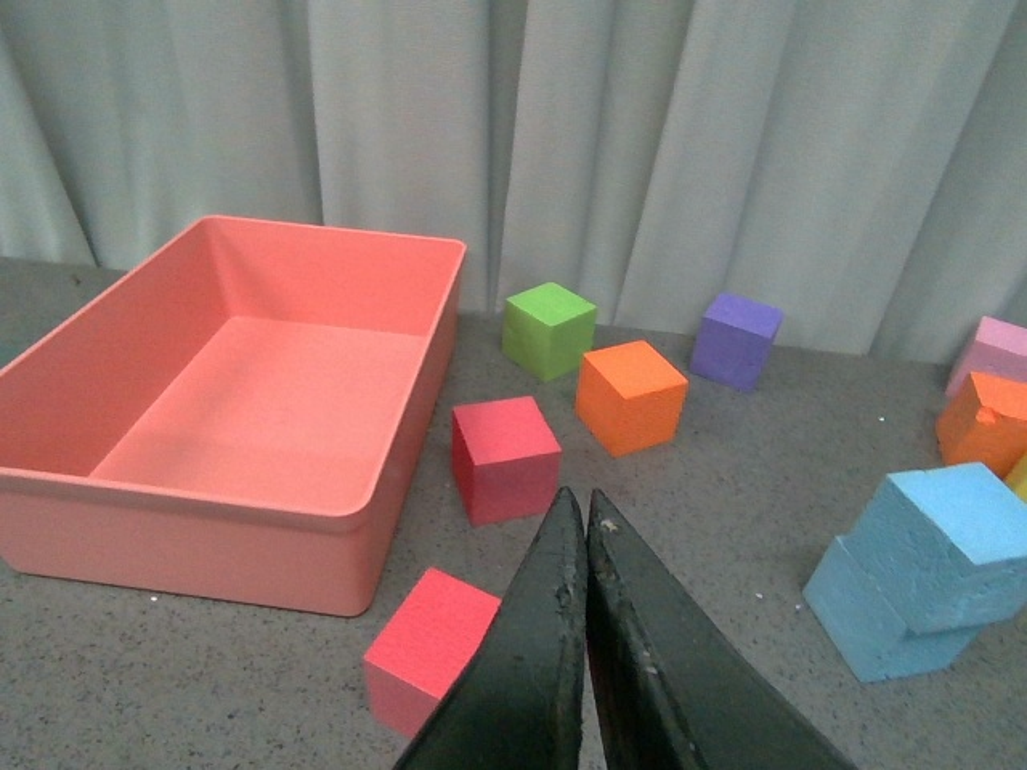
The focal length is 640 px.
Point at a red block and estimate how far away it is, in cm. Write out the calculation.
Location: (437, 629)
Opposite edges: (375, 715), (468, 586)
Apparent size = √((468 - 375)² + (715 - 586)²) = 159 px
Physical size ≈ 7.8 cm
Depth = focal length × physical size / apparent size = 640 × 7.8 / 159 = 31.4 cm
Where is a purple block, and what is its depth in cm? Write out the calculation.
Location: (740, 328)
Opposite edges: (720, 383), (749, 299)
Apparent size = √((749 - 720)² + (383 - 299)²) = 89 px
Physical size ≈ 8.1 cm
Depth = focal length × physical size / apparent size = 640 × 8.1 / 89 = 58.2 cm
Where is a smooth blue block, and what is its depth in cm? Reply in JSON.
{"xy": [864, 626], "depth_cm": 35.6}
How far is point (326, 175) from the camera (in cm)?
60.9
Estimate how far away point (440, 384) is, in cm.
55.4
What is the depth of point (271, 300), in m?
0.61
